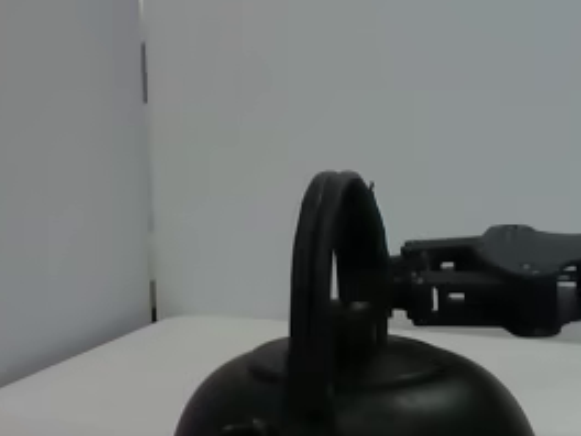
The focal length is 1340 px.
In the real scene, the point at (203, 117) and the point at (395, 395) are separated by 522mm, point to point.
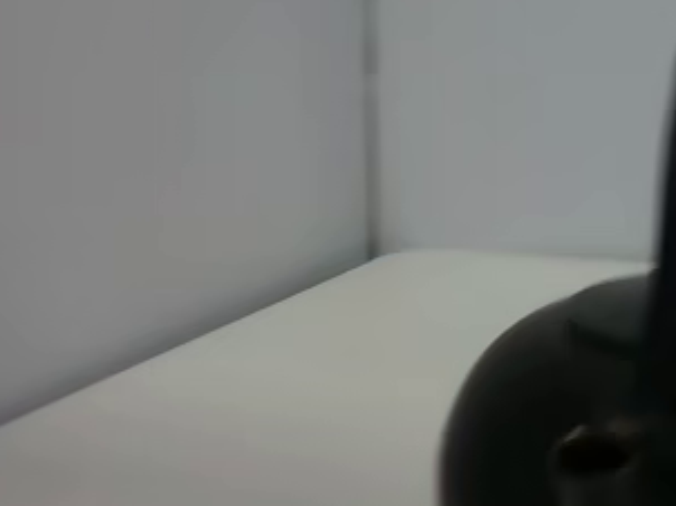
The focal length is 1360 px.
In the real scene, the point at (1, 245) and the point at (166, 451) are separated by 113mm, point to point.
